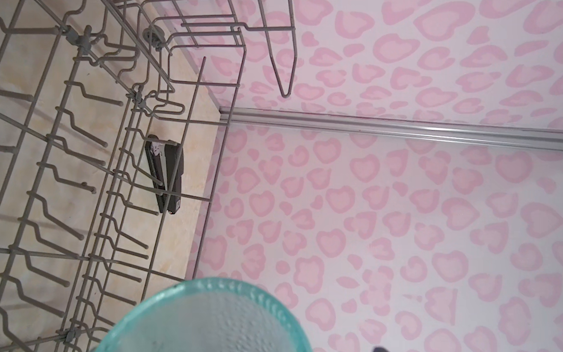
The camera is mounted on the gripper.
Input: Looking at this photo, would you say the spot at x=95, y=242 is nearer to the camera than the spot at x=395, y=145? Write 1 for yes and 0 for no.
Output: 1
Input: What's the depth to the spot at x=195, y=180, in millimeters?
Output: 701 millimetres
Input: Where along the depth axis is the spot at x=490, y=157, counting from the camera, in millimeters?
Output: 773 millimetres
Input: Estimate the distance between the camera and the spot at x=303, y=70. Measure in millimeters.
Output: 656 millimetres
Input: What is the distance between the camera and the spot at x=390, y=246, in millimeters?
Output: 745 millimetres
